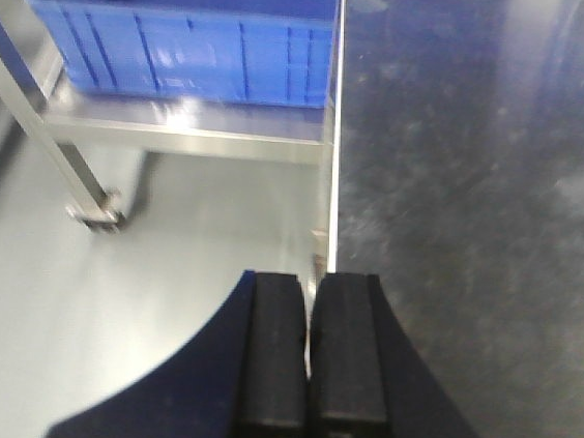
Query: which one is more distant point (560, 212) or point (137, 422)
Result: point (560, 212)
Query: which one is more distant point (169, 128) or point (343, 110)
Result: point (169, 128)
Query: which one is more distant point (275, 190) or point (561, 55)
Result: point (275, 190)
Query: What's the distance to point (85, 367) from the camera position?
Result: approximately 102.1cm
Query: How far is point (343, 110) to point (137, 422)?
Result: approximately 25.0cm
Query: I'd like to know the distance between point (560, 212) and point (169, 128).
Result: approximately 62.0cm
